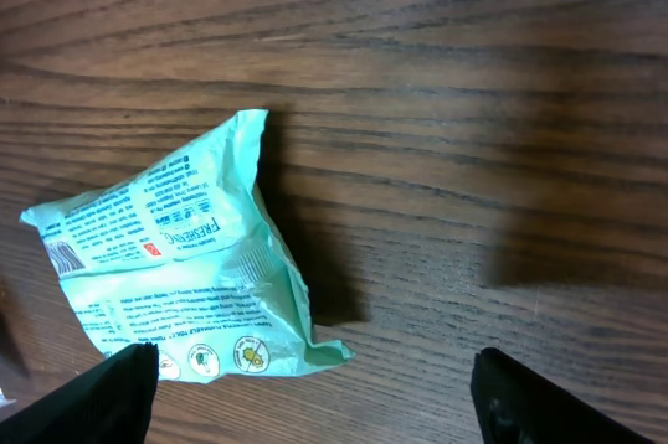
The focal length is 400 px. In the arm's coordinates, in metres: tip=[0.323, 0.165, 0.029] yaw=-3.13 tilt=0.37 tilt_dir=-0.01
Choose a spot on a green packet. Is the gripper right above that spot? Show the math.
Green packet: pixel (173, 259)
Going straight down, the gripper lands at: (359, 285)
Error right in the image ≈ -0.052 m
Error up in the image ≈ 0.010 m
Image right, in the arm's axes = (cos(yaw), sin(yaw)) = (cos(-3.13), sin(-3.13)) = (-1.000, -0.012)
Image up, in the arm's axes = (-sin(yaw), cos(yaw)) = (0.012, -1.000)
Move = error right · image right + error up · image up = -0.052 · (-1.000, -0.012) + 0.010 · (0.012, -1.000) = (0.052, -0.009) m
Goal = tip + move = (0.323, 0.165) + (0.052, -0.009) = (0.375, 0.156) m
Length of the move = √(0.052² + (-0.009)²) = 0.053 m
Lined up (within 0.02 m)? 0.053 ≥ 0.02, so no
